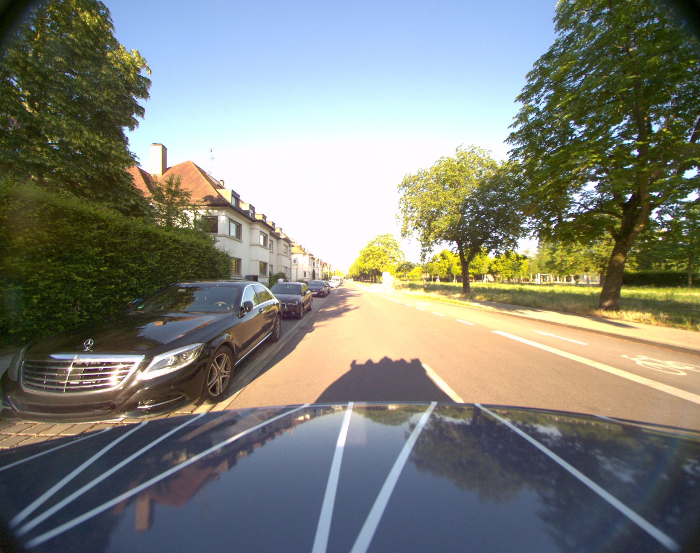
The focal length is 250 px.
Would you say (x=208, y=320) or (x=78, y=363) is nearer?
(x=78, y=363)

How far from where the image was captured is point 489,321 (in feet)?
29.0

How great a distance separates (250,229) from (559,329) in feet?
76.2

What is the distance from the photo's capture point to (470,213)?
15637mm

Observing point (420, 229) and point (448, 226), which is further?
point (420, 229)

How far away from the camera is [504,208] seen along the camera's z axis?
52.5ft

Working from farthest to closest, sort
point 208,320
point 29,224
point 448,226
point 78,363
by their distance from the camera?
point 448,226 > point 29,224 > point 208,320 > point 78,363

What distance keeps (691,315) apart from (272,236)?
103ft

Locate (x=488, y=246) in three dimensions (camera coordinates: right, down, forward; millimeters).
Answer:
(9148, -2200, 16453)

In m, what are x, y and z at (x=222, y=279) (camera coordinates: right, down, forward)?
(-6.05, -0.01, 11.51)

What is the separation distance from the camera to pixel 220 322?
375 centimetres

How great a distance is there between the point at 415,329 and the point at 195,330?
616 centimetres

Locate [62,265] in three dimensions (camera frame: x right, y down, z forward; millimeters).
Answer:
(-5877, -275, 5006)

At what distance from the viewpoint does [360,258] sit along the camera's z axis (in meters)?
79.6

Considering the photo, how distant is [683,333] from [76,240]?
1423 centimetres

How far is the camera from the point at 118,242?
6.31 meters

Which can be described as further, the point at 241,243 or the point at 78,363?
the point at 241,243

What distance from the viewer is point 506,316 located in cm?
948

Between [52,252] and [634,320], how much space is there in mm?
14852

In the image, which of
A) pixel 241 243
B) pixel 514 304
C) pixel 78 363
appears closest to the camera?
pixel 78 363

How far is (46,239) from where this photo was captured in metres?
4.64

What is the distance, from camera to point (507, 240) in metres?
16.4

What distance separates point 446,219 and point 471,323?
910cm
